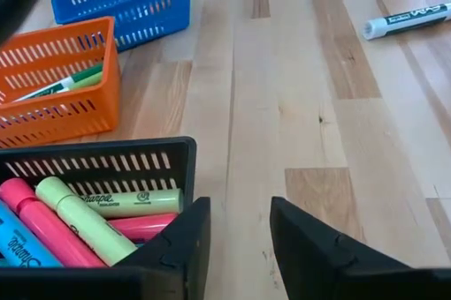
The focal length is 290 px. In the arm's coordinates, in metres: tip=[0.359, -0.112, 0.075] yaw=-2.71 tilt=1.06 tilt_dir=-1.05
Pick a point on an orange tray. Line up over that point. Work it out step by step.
Orange tray: pixel (29, 84)
Spot straight below the gripper: (253, 280)
Offset right in the image ≈ -0.225 m
Offset up in the image ≈ 0.207 m
Image right, in the arm's axes = (cos(yaw), sin(yaw)) = (cos(-2.71), sin(-2.71)) = (-0.908, -0.418)
Image up, in the arm's axes = (-sin(yaw), cos(yaw)) = (0.418, -0.908)
Move = offset right × image right + offset up × image up = -0.225 × (-0.908, -0.418) + 0.207 × (0.418, -0.908) = (0.291, -0.094) m
Goal = tip + move = (0.359, -0.112) + (0.291, -0.094) = (0.650, -0.206) m
Distance to move = √(0.291² + (-0.094)²) = 0.306 m
Lined up before moving (within 0.02 m)? 0.306 ≥ 0.02, so no
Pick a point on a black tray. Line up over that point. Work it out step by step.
Black tray: pixel (64, 159)
Spot straight below the gripper: (253, 280)
Offset right in the image ≈ -0.113 m
Offset up in the image ≈ 0.063 m
Image right, in the arm's axes = (cos(yaw), sin(yaw)) = (cos(-2.71), sin(-2.71)) = (-0.908, -0.418)
Image up, in the arm's axes = (-sin(yaw), cos(yaw)) = (0.418, -0.908)
Move = offset right × image right + offset up × image up = -0.113 × (-0.908, -0.418) + 0.063 × (0.418, -0.908) = (0.129, -0.010) m
Goal = tip + move = (0.359, -0.112) + (0.129, -0.010) = (0.488, -0.122) m
Distance to move = √(0.129² + (-0.010)²) = 0.129 m
Lined up before moving (within 0.02 m)? 0.129 ≥ 0.02, so no
